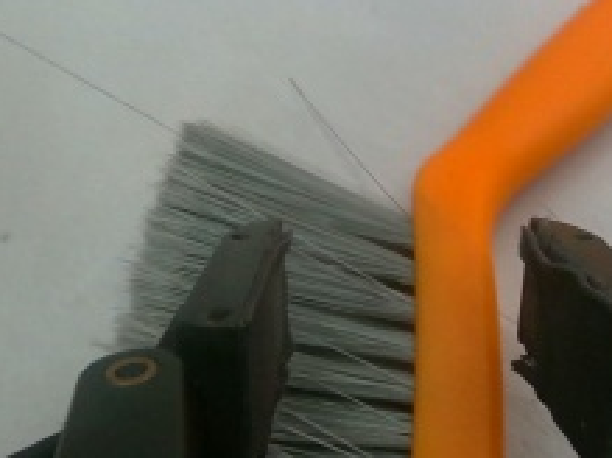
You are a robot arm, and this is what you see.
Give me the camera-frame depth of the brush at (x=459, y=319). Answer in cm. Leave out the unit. 10.2
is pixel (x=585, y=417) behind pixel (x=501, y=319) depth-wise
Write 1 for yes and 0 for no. 0
